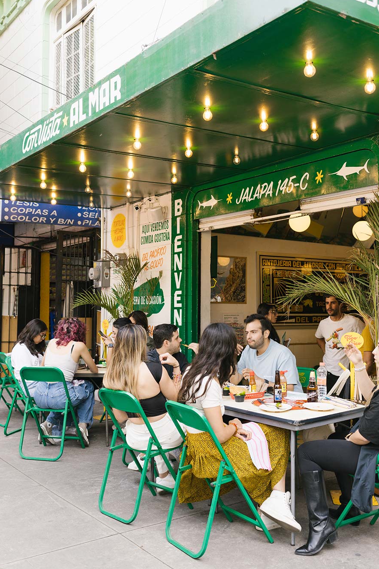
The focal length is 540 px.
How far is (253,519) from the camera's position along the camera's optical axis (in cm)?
377

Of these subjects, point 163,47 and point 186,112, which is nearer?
point 163,47

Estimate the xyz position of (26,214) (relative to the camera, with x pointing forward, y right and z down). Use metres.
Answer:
(8.79, -2.66, -1.14)

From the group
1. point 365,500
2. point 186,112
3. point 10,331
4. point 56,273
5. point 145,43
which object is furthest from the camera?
point 10,331

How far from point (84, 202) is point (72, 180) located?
5.39 feet

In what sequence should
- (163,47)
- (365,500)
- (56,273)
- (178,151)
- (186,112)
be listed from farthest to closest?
(56,273) > (178,151) > (186,112) > (163,47) > (365,500)

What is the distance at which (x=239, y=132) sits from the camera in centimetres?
522

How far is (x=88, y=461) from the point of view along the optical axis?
17.2ft

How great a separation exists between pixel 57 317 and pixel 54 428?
192 inches

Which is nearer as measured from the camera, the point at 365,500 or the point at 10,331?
the point at 365,500

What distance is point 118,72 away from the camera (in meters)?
4.41

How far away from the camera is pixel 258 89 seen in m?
4.14

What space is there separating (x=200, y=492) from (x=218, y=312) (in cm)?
459

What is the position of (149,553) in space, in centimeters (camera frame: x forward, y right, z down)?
(323, -24, 162)

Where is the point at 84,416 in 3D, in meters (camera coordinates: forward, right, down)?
(5.90, -1.15, 1.44)

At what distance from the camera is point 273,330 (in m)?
5.31

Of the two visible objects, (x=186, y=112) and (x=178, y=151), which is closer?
(x=186, y=112)

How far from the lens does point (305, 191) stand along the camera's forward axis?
5784 millimetres

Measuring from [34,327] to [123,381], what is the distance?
114 inches

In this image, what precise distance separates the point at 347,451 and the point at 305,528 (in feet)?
2.27

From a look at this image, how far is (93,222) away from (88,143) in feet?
12.8

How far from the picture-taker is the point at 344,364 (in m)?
6.07

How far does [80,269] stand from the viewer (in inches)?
409
